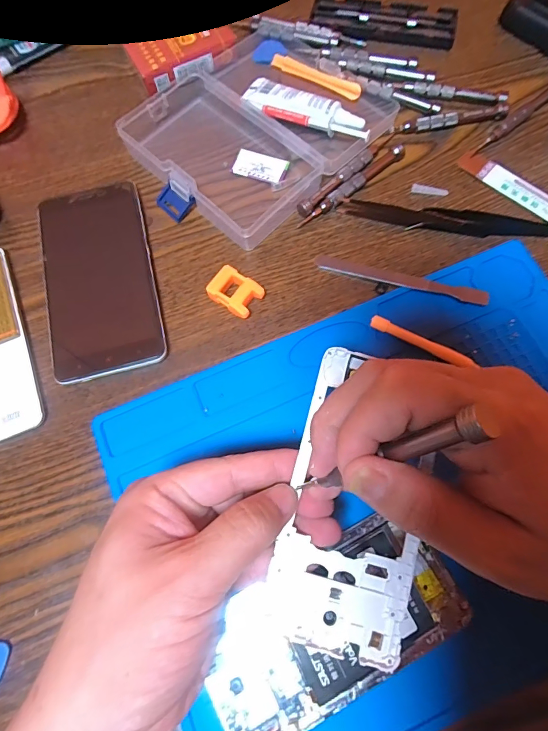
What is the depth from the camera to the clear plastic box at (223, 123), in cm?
31.7
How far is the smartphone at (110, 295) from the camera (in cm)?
28.6
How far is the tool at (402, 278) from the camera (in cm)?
28.0
